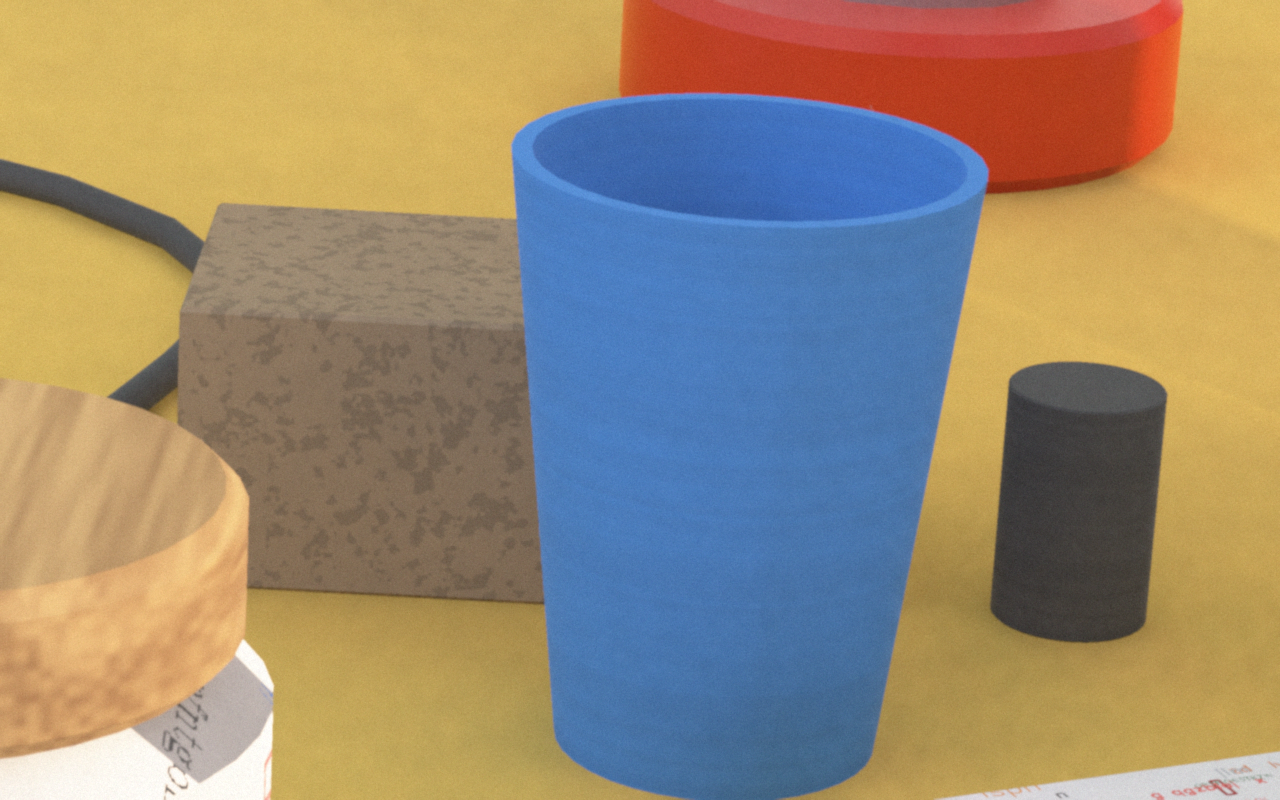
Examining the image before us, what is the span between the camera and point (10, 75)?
1.018 m

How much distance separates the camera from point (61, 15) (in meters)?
1.070

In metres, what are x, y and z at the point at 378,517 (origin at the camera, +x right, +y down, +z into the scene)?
(-0.042, 0.019, 0.728)

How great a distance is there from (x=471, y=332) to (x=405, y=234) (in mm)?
47

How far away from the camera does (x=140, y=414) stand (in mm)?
416

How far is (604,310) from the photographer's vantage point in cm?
63.8

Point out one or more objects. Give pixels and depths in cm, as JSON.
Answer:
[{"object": "cup", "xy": [733, 422], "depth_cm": 63.8}]

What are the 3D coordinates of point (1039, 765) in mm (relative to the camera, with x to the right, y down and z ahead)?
(60, 55, 683)

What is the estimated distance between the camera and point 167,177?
94.9 centimetres

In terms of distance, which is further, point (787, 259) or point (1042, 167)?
point (1042, 167)

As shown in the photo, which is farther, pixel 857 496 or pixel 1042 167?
pixel 1042 167

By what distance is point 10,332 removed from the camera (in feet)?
2.784

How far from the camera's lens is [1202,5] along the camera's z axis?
3.735ft

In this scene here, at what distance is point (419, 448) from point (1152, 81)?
0.309 meters

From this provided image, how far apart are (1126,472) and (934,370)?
79 millimetres

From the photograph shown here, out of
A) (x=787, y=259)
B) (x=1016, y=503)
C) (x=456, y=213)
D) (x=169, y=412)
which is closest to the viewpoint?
(x=787, y=259)

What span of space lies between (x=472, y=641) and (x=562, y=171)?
3.37 inches

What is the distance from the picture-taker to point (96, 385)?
82.3 centimetres
